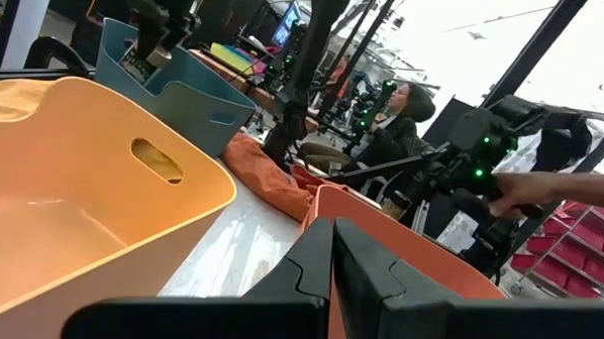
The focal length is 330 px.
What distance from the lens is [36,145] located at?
0.271 metres

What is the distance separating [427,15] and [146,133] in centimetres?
510.7

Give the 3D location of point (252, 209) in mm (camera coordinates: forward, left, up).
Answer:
(515, 79, -63)

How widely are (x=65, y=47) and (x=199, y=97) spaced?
0.294 metres

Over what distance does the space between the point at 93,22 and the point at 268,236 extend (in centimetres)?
383.1

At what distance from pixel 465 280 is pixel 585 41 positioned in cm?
451.9

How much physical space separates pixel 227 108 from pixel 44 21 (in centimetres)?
426.6

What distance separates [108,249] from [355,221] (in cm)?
27.8

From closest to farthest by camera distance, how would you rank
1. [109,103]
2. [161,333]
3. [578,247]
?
[161,333] < [109,103] < [578,247]

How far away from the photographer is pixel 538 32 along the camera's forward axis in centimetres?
69.3

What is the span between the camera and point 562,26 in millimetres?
680

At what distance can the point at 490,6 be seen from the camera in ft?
13.749

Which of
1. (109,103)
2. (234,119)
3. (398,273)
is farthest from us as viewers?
(234,119)

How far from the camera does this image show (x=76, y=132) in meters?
0.291

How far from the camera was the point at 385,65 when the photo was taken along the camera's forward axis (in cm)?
476.7

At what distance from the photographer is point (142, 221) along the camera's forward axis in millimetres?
304

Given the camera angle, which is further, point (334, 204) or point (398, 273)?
point (334, 204)

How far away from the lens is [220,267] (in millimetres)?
358

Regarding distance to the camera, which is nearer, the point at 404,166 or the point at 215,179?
the point at 215,179

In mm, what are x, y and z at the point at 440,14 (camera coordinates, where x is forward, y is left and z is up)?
(4483, -1904, 2124)

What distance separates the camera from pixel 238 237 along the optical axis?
42.9 cm

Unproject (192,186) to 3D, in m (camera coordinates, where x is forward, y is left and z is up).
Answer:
(0.286, 0.096, -0.015)

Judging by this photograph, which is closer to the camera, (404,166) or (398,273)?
(398,273)
